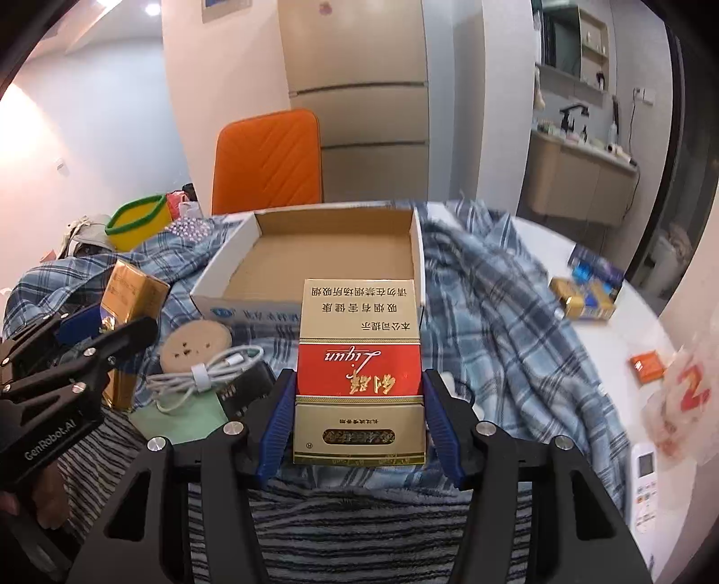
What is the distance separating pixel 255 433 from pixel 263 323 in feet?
0.676

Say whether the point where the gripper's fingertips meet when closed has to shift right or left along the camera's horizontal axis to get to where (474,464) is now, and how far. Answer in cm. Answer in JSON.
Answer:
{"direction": "right", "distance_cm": 3.1}

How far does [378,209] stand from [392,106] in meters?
0.764

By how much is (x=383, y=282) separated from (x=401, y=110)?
39.75 inches

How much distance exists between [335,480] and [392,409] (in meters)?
0.101

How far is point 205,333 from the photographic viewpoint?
0.249m

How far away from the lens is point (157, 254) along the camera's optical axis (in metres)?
0.345

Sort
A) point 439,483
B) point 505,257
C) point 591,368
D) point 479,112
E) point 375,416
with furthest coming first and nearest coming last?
point 479,112
point 505,257
point 591,368
point 439,483
point 375,416

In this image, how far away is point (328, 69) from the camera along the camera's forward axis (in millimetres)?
725

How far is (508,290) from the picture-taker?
0.248 meters

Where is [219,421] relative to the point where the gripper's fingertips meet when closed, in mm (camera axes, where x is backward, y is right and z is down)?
(-45, -107, 53)

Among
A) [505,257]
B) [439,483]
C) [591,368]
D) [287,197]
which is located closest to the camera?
[439,483]

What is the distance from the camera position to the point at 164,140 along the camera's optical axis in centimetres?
213.8

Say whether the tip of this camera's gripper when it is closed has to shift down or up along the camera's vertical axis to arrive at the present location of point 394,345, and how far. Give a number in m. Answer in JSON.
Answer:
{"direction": "up", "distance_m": 0.018}

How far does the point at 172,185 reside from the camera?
99.35 inches

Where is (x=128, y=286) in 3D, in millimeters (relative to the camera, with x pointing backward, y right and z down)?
(-117, -132, -9)

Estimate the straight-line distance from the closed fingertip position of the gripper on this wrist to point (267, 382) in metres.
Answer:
0.082

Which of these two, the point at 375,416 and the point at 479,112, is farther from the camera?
the point at 479,112

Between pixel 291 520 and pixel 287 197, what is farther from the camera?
pixel 287 197

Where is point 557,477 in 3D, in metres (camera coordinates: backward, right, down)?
(-0.048, 0.053, 0.047)

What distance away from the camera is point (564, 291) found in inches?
9.95

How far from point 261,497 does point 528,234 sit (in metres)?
0.488

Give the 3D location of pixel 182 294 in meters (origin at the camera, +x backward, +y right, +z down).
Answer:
(-0.319, -0.239, -0.012)

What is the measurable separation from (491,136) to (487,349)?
111.3cm

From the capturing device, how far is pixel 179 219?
432mm

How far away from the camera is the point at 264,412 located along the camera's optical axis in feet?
0.275
